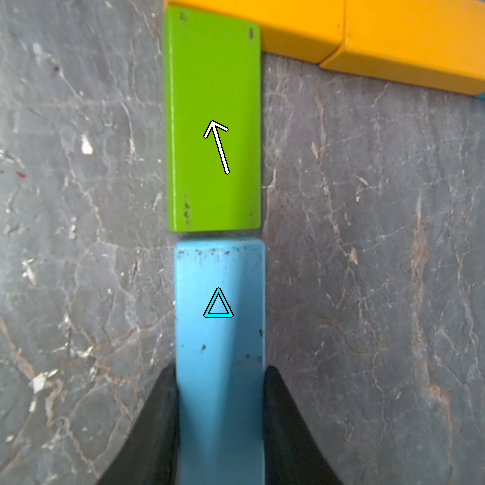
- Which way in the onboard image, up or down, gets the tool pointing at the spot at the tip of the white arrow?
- Up.
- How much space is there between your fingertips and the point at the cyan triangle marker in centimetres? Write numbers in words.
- Three centimetres.
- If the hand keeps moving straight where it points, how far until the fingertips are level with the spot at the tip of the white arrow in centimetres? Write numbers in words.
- Three centimetres.
